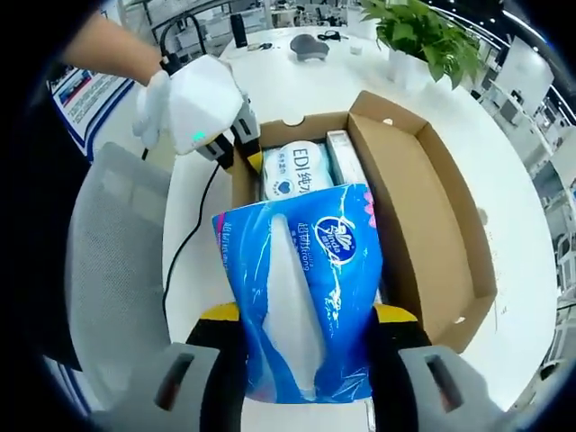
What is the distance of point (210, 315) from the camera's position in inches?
3.25

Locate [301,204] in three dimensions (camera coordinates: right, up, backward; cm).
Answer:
(0.0, 0.7, -8.4)

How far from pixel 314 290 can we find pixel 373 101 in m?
0.245

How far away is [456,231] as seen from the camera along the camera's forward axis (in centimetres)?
20.1

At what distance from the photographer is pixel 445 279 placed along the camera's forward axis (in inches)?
6.26

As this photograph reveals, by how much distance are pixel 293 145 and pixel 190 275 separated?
0.771ft

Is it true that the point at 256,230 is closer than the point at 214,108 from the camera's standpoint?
Yes

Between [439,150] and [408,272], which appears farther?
[439,150]

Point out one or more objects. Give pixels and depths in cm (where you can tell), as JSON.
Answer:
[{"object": "slim white carton", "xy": [346, 157], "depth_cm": 21.8}, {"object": "blue soft tissue pack", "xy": [302, 288], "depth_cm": 7.8}, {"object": "light-blue wet wipes pack", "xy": [298, 169], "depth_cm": 21.8}, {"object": "potted plant", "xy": [423, 36]}, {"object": "black cable", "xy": [184, 243]}, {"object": "grey mesh chair", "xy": [109, 252]}]

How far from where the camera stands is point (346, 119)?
22.4 cm

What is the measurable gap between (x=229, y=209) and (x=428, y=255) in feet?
0.879

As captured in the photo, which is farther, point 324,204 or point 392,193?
point 392,193

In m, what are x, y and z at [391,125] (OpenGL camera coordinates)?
(0.137, 0.147, -0.243)

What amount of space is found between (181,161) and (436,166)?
0.466m

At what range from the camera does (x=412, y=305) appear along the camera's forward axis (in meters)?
0.142

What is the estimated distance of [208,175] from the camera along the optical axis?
11.71 inches

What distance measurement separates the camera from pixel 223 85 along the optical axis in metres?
0.110

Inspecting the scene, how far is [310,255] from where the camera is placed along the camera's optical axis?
0.080m
